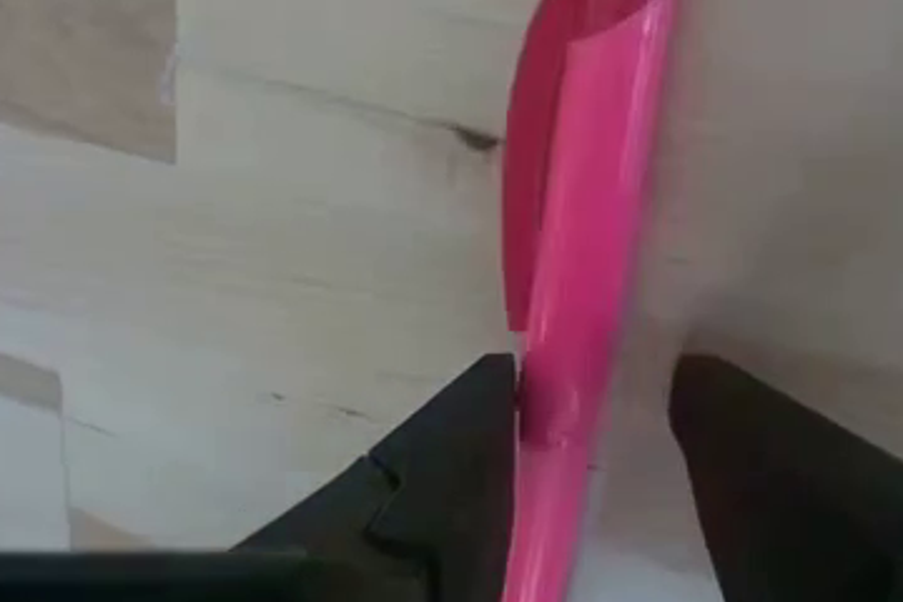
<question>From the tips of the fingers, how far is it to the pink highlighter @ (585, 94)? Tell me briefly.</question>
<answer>The Euclidean distance from the gripper fingertips to the pink highlighter @ (585, 94) is 3.9 centimetres.</answer>
